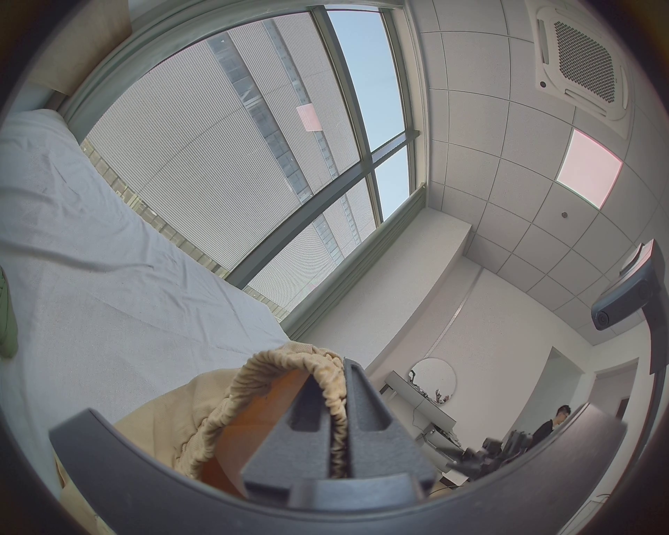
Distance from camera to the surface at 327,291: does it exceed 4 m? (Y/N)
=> N
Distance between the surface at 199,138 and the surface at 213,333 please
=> 1.04 m
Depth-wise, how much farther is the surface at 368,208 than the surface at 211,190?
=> 1.07 m
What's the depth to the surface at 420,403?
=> 1.66 m
